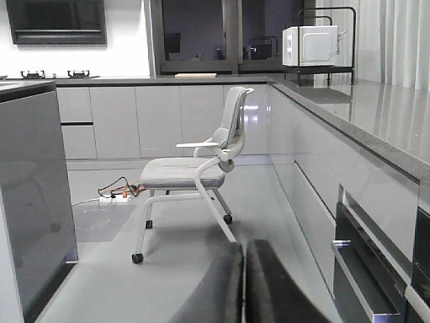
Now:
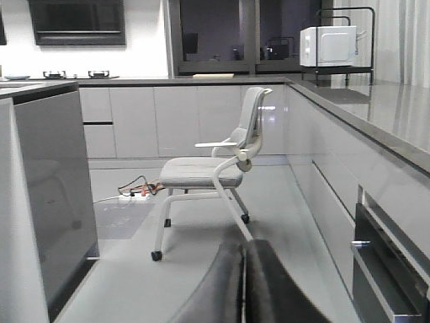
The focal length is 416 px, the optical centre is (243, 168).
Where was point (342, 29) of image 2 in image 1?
[324, 29]
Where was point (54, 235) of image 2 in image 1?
[30, 239]
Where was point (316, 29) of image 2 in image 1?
[298, 28]
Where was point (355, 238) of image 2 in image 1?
[336, 237]
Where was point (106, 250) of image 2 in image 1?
[85, 254]
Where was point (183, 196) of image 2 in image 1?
[165, 198]
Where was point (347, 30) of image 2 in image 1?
[328, 30]
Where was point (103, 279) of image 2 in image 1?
[83, 283]
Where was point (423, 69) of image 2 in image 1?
[403, 69]
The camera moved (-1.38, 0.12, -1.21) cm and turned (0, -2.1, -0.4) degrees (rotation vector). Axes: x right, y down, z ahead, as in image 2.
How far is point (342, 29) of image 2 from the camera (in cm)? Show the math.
Match in image 1: (324, 29)
Lens distortion: small
Corrected for the turn = (324, 29) rotated by (0, 2.1, 0.4) degrees = (341, 29)
Disparity in x = 341 - 342 = -1 px, too small to triangulate
Depth ≈ 267.2 cm
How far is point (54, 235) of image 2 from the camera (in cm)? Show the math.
Match in image 1: (30, 239)
Lens distortion: small
Corrected for the turn = (30, 239) rotated by (0, 2.1, 0.4) degrees = (48, 236)
Disparity in x = 48 - 54 = -6 px, too small to triangulate
Depth ≈ 171.0 cm
